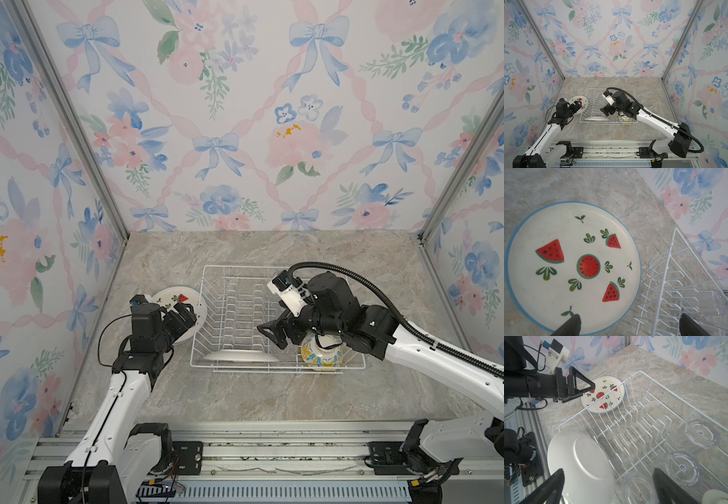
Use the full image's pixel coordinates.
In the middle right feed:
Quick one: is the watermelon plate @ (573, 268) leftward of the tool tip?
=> Yes
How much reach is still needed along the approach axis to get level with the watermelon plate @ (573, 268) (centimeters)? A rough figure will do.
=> Something like 8cm.
